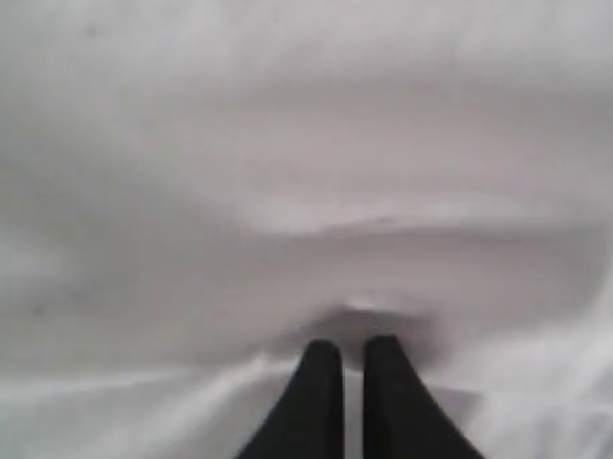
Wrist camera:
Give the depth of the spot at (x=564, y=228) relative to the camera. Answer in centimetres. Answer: Roughly 12 centimetres from the viewpoint.
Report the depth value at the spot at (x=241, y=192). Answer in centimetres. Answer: 12 centimetres from the camera.
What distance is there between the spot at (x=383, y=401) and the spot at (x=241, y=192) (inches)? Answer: About 2 inches apart.
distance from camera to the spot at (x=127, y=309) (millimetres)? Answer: Close to 127 millimetres.
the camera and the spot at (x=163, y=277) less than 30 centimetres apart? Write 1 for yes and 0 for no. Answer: 1
